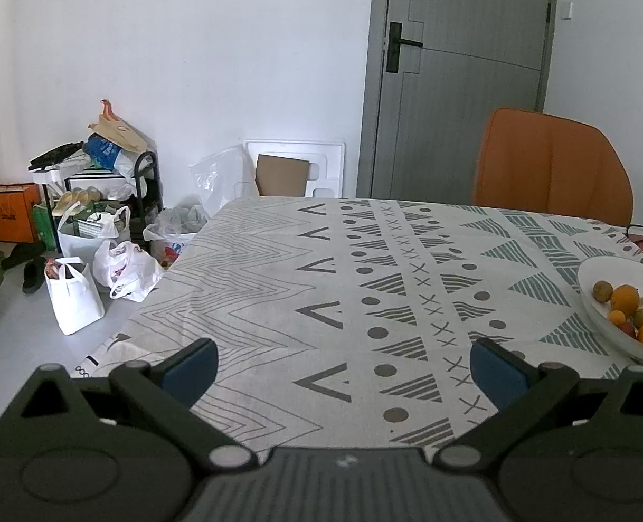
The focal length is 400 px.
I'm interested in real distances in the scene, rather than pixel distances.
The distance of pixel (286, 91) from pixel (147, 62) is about 71 cm.
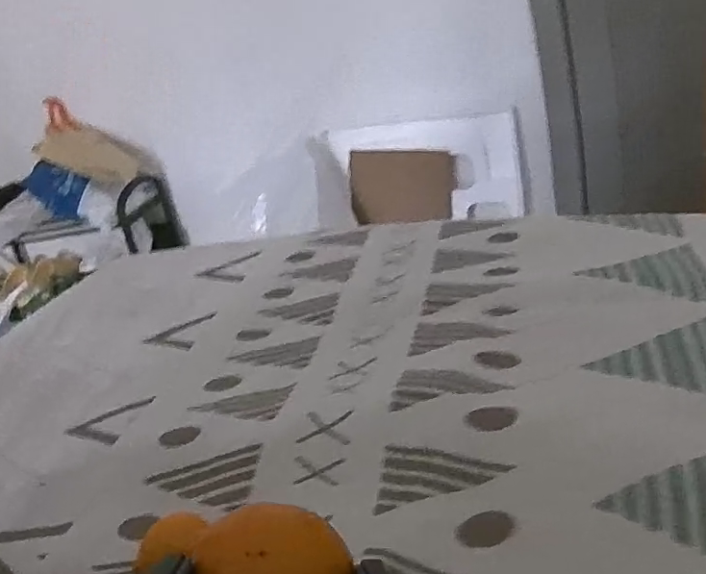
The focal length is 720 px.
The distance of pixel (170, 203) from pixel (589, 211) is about 108 cm.
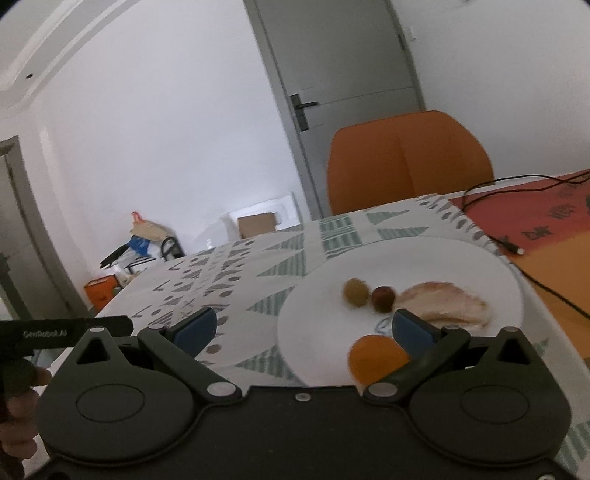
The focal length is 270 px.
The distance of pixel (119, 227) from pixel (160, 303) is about 198 cm.
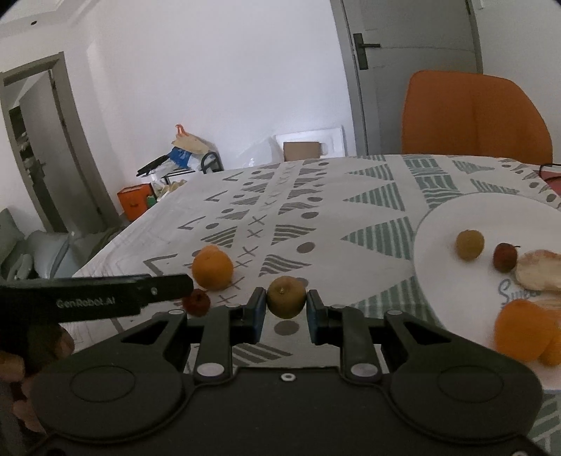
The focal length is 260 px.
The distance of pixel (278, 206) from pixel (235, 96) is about 157 cm.
